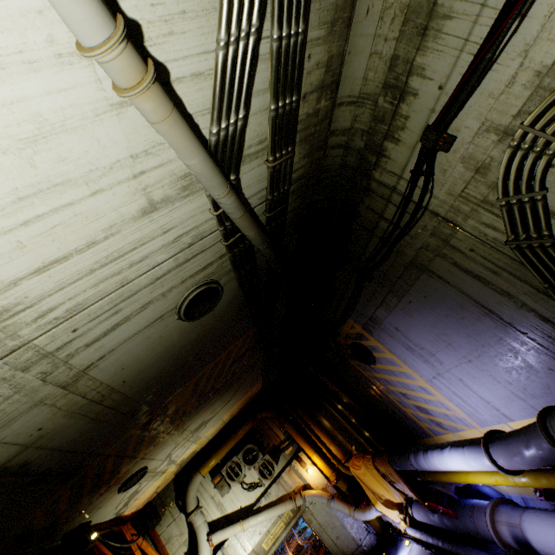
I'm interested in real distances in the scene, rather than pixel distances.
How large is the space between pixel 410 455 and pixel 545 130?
7228mm

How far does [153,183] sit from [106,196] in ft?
1.40

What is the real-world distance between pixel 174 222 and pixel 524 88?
3843 millimetres

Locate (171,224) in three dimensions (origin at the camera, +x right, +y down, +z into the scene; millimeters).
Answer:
(-1184, -595, 3094)

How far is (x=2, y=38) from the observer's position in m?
1.48

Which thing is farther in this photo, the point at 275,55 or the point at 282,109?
the point at 282,109

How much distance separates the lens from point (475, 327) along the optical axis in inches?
187

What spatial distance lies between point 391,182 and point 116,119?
12.4ft

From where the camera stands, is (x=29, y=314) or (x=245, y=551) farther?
(x=245, y=551)

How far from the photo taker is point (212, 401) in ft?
28.9

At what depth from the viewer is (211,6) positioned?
2072 millimetres

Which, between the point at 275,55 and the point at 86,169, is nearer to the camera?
the point at 86,169

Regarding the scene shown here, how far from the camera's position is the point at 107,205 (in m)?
2.45

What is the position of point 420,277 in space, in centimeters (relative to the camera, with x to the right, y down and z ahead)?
(257, -1, 500)

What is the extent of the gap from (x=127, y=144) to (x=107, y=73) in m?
0.57

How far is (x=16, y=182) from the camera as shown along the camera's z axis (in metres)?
1.89

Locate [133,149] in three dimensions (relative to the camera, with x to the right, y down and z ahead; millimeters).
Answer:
(-1200, -1063, 2307)

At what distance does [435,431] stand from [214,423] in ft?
25.4

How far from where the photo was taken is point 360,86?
3.78 metres

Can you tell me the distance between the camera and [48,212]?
2152 millimetres

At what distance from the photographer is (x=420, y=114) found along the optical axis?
3.55m

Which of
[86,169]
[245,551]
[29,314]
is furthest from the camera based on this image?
[245,551]

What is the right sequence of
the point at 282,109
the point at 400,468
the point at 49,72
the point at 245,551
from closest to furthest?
the point at 49,72 → the point at 282,109 → the point at 400,468 → the point at 245,551
